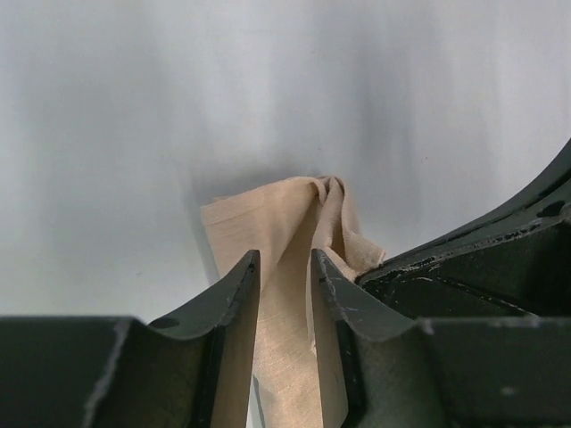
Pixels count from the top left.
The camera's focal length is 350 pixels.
How far back from the lens is the cloth at (268, 214)?
20.0 cm

Depth reading at the point at (287, 407)?
21.7 cm

What's nearer the camera in this picture, the point at (290, 44) or the point at (203, 376)?
the point at (203, 376)

If I'm looking through this camera, how far away is the point at (37, 65)?
16.3 cm

The point at (67, 209) — depth?
17.1 cm

depth from camera for the point at (515, 155)
30.3 cm

Estimate how far from the lens the point at (133, 129) is.
18.1 cm

